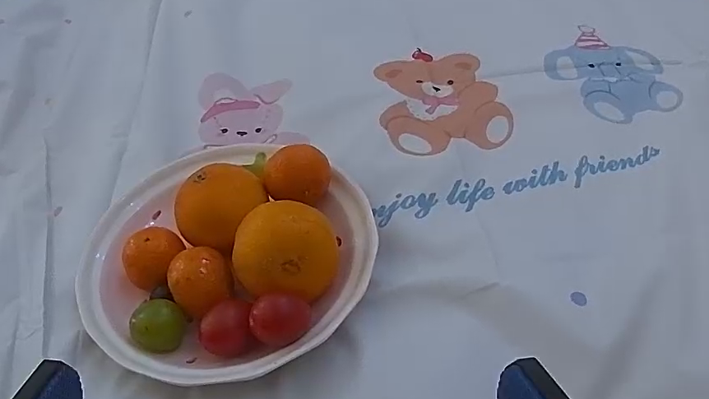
Distance from the red tomato at x=279, y=317 to the green fruit at x=155, y=324?
a) 3.7 cm b) 7.7 cm
b
Which lies at the greater depth: the white plate or the red tomato at x=279, y=317?
a) the red tomato b) the white plate
b
Determine the physical width of the red tomato at x=279, y=317.
a) 2.1 cm b) 3.3 cm
b
